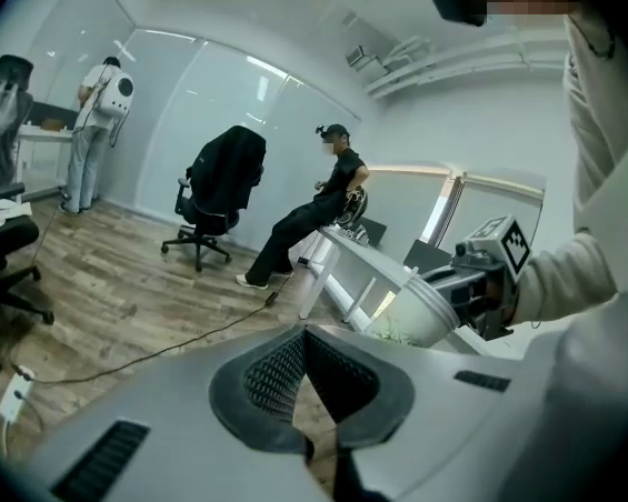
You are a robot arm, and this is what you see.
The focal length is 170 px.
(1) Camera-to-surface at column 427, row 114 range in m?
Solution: 1.35 m
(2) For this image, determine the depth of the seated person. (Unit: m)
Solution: 1.34 m
